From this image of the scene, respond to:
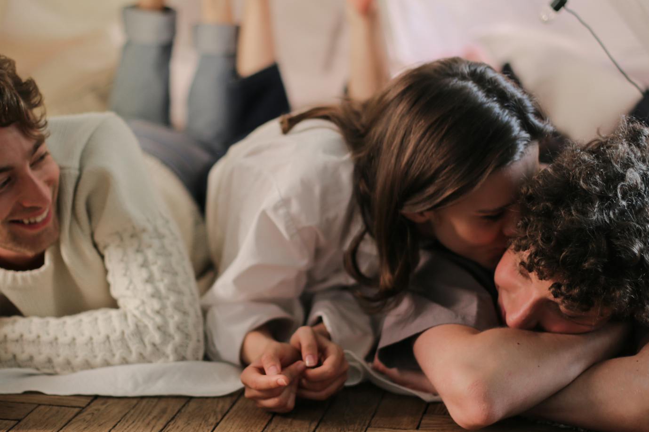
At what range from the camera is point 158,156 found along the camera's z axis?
5.58 ft

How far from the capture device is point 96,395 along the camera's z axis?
4.05 ft

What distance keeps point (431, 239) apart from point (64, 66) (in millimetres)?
1158

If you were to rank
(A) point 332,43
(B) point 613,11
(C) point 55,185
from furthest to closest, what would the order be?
(A) point 332,43
(B) point 613,11
(C) point 55,185

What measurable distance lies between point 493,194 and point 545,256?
0.18m

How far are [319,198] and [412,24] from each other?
116cm

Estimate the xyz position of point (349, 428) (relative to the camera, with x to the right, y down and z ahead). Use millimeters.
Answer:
(35, 295, 1129)

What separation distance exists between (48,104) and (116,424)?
3.46 feet

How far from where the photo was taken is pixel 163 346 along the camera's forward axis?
1273 millimetres

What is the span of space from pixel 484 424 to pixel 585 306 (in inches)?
7.9

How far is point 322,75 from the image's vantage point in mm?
2420

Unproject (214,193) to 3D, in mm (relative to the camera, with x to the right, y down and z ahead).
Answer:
(-214, -44, 1572)

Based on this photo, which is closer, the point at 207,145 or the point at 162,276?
the point at 162,276

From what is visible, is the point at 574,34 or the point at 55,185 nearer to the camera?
the point at 55,185

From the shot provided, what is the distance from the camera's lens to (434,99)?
1228mm

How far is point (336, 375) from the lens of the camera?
46.6 inches

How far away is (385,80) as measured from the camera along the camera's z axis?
2095 millimetres

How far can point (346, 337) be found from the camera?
4.30 ft

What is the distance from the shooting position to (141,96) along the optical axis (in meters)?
1.98

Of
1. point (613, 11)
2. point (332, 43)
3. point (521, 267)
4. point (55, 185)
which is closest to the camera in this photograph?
point (521, 267)

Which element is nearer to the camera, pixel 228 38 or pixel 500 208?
pixel 500 208

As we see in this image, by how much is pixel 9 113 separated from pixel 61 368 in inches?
16.4

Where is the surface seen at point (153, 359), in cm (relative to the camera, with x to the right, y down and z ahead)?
(-27, 23, 128)
